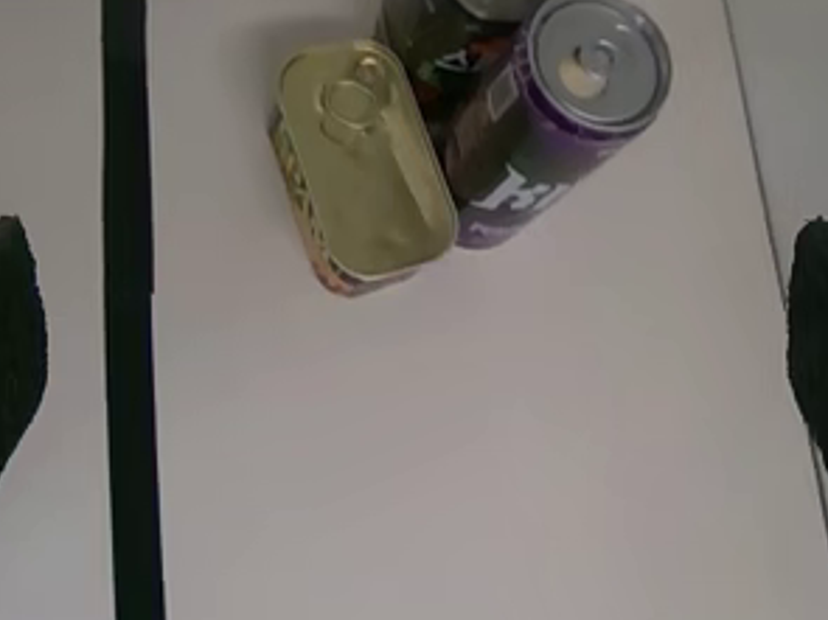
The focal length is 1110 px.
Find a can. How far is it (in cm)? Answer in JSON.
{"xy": [579, 91], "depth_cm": 38.0}
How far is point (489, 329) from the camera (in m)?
0.499
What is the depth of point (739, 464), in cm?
51.8
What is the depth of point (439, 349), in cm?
48.8
